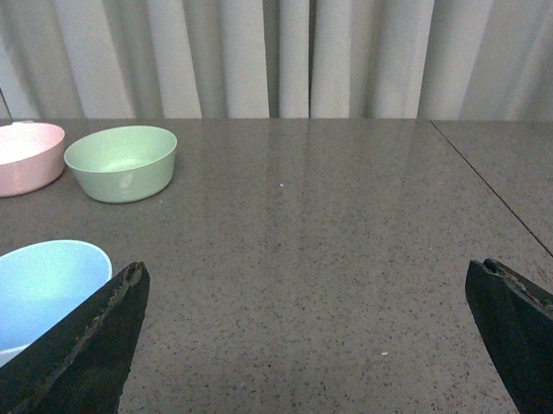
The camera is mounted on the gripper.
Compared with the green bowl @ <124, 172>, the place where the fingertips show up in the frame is lower.
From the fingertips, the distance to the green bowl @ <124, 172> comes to 318 millimeters.
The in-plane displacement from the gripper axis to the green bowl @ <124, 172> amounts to 145 millimeters to the left and 114 millimeters down.
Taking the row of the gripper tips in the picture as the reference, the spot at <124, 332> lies below it.
